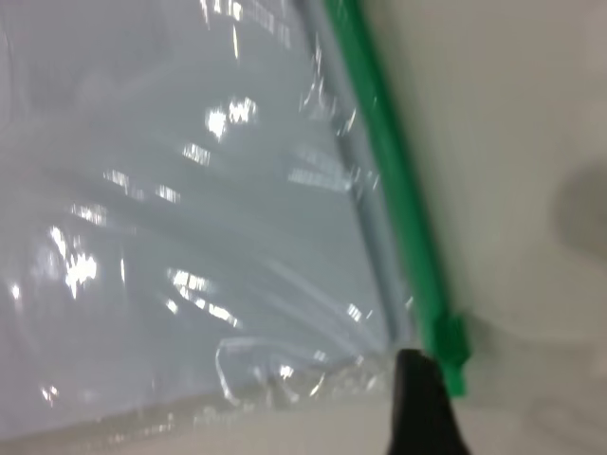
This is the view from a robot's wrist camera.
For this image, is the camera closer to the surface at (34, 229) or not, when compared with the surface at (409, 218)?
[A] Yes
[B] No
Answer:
[B]
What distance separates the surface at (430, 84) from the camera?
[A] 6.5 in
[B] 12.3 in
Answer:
[A]
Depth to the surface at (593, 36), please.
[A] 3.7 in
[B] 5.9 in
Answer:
[B]
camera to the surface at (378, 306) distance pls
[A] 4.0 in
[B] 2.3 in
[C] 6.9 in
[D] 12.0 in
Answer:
[C]
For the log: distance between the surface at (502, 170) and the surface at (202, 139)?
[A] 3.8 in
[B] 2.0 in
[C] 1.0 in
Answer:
[A]
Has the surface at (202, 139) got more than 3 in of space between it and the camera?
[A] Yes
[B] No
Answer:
[A]
